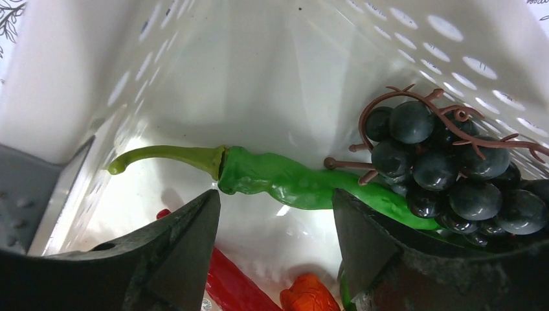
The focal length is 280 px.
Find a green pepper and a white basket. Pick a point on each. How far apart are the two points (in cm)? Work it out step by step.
Green pepper: at (248, 173), depth ≈ 13.3 cm
White basket: at (256, 74), depth ≈ 12.6 cm
Offset in the image plane ≈ 4.5 cm
Depth offset = 13.3 - 12.6 = 0.7 cm
Distance = √(offset in the image plane² + depth offset²) = √(4.5² + 0.7²) = 4.6 cm
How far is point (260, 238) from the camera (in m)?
0.192
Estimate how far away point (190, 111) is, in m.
0.132
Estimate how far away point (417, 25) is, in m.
0.071
